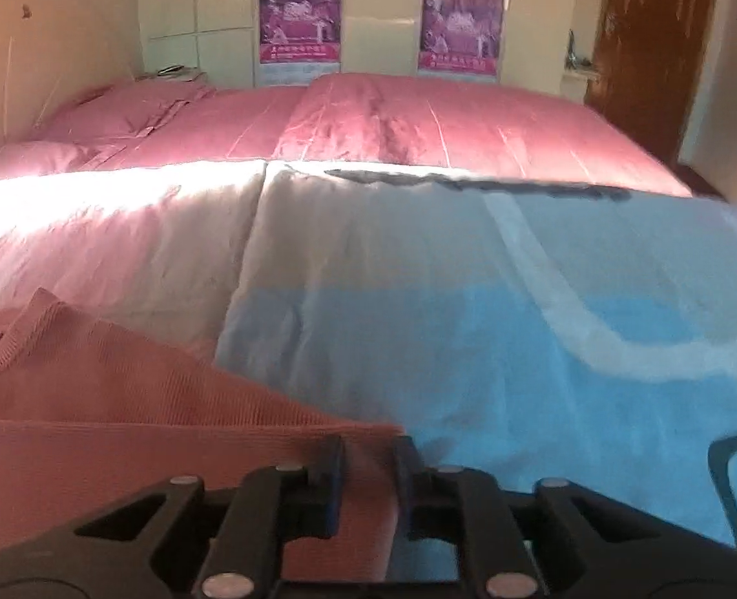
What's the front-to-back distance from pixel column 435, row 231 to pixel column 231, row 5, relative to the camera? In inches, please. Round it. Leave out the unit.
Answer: 65
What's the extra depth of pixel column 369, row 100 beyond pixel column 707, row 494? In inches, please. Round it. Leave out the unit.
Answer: 46
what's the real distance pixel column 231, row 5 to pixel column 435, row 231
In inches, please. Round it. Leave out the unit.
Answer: 89
